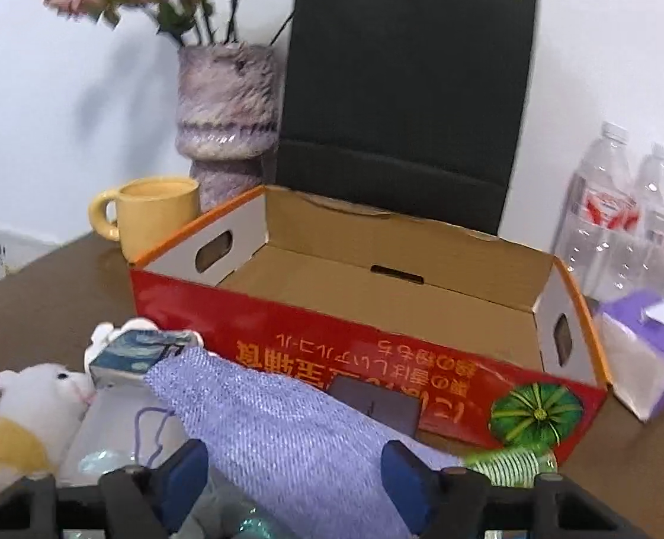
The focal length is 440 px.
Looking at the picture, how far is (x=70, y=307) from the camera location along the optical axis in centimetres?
36.5

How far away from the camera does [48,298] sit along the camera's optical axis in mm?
376

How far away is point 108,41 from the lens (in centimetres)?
63.4

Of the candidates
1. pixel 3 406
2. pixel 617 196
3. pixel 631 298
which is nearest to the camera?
pixel 3 406

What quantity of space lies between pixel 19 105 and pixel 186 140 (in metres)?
0.60

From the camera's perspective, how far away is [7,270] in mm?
974

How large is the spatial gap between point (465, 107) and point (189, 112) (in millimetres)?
316

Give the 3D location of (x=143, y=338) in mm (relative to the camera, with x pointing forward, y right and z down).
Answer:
(249, -115, 40)

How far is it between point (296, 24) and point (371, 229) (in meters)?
0.24

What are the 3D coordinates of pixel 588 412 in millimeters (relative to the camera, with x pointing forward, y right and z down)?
(227, 159, 80)

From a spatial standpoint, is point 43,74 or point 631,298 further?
point 43,74

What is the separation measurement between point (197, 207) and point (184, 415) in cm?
32.6

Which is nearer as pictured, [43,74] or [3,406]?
[3,406]

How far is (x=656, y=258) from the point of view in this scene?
0.44 meters

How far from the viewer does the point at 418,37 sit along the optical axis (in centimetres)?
39.3

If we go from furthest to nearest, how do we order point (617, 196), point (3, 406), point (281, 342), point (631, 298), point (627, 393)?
point (617, 196), point (631, 298), point (627, 393), point (281, 342), point (3, 406)

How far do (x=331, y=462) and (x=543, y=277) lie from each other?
345mm

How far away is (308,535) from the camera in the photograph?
149 mm

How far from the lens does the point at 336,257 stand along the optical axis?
499 millimetres

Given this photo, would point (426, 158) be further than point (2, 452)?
Yes

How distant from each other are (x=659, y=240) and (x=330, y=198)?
400 millimetres

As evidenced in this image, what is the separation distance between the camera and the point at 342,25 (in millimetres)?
415

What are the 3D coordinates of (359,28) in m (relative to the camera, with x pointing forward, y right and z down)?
(0.411, 0.033, -0.253)
